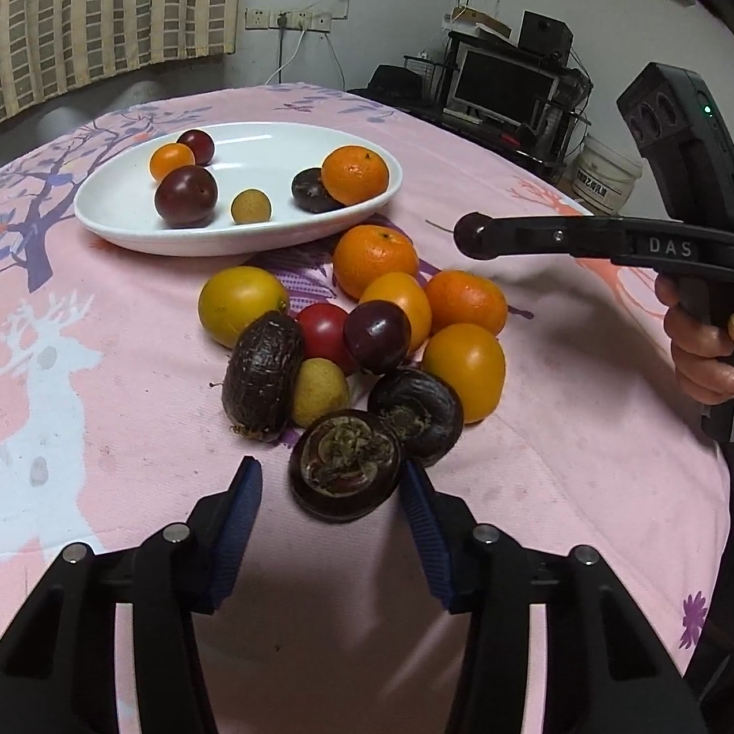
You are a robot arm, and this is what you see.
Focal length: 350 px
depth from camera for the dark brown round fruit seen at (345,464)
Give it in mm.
Roughly 107 mm.
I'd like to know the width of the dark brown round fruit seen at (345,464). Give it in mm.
About 38 mm, judging by the image.
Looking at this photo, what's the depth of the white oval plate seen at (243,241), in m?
I'd say 0.167 m.
